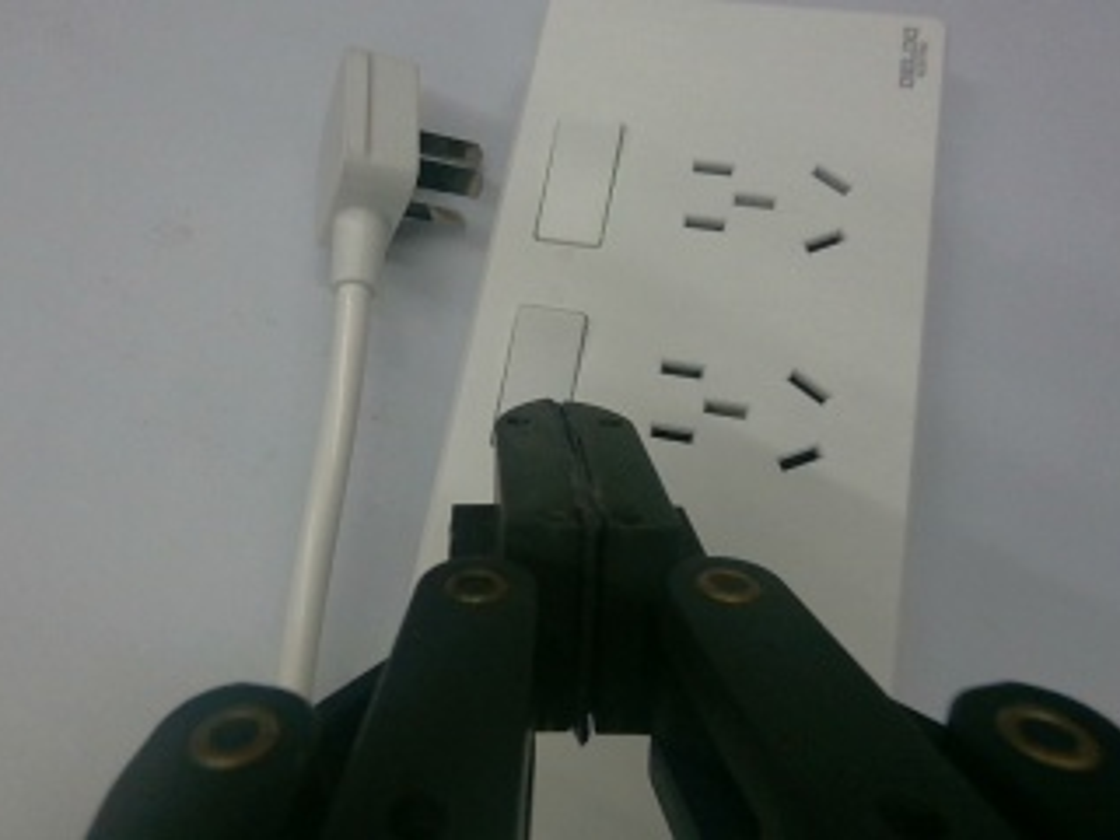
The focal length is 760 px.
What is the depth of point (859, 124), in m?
0.152
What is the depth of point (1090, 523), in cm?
14.8
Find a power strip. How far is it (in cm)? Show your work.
Position in the image: (803, 299)
Endpoints: (493, 260), (920, 354)
Size in the image = √((920 − 493)² + (354 − 260)²) = 437 px
Actual size ≈ 8.3 cm
Distance from the camera = focal length × actual size ÷ size in the image = 760 × 8.3 ÷ 437 = 14.4 cm
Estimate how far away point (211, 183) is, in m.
0.199
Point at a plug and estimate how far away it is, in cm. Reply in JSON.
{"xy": [386, 162], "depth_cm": 15.3}
